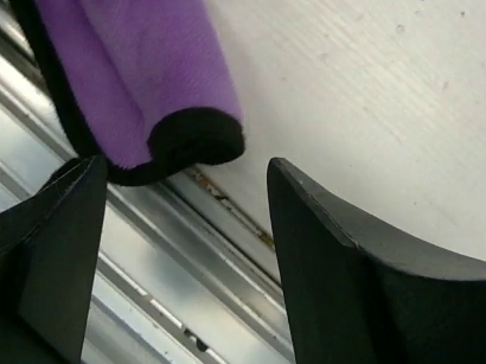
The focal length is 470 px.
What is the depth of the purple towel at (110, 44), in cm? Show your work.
Real size: about 7.3 cm
Endpoints: (44, 74), (202, 4)
Apparent size = sqrt((202 - 44)^2 + (74 - 4)^2) = 173 px
Depth = focal length * real size / apparent size = 470 * 7.3 / 173 = 19.8 cm
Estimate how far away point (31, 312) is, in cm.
8.1
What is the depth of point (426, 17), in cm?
20.7
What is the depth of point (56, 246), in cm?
9.5
